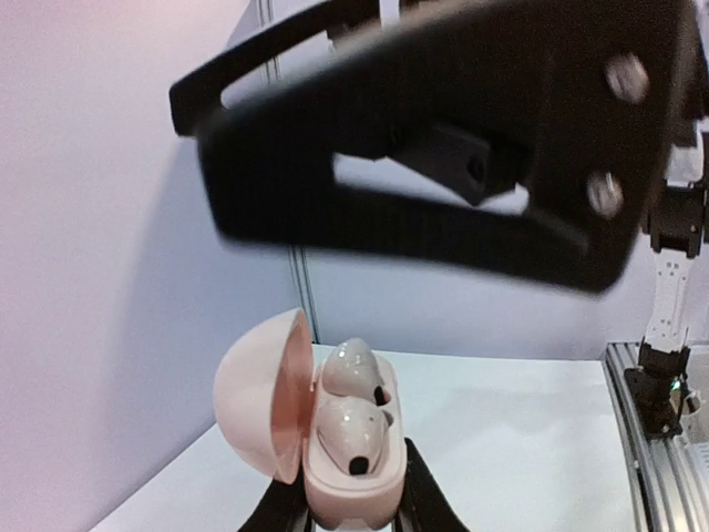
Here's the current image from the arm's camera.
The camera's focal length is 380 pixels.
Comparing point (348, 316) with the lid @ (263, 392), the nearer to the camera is the lid @ (263, 392).
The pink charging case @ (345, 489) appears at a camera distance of 0.06 m.
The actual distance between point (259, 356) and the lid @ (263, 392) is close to 0.01 m.
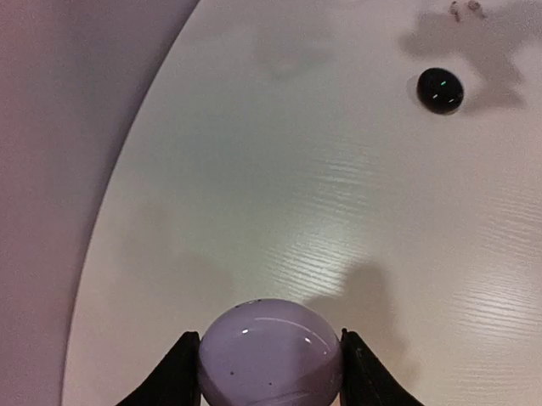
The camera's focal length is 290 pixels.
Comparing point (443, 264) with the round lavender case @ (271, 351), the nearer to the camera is the round lavender case @ (271, 351).
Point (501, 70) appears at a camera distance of 0.23 m.
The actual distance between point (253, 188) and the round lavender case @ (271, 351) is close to 0.19 m.
